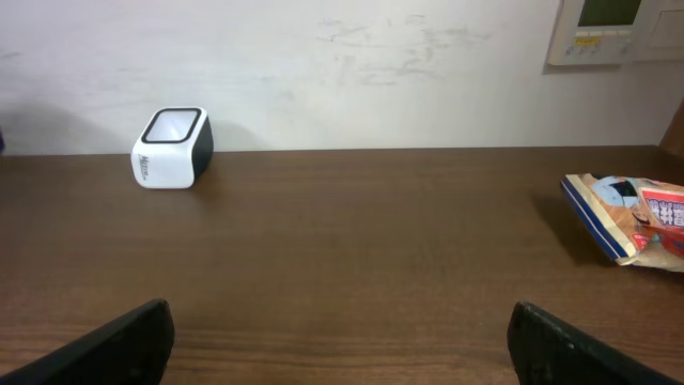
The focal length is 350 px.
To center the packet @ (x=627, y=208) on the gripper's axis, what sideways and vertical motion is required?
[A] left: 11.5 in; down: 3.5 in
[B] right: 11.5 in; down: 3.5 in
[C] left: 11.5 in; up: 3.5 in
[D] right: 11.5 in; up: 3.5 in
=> [B] right: 11.5 in; down: 3.5 in
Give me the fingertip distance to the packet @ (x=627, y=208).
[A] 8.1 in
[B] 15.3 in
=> [B] 15.3 in
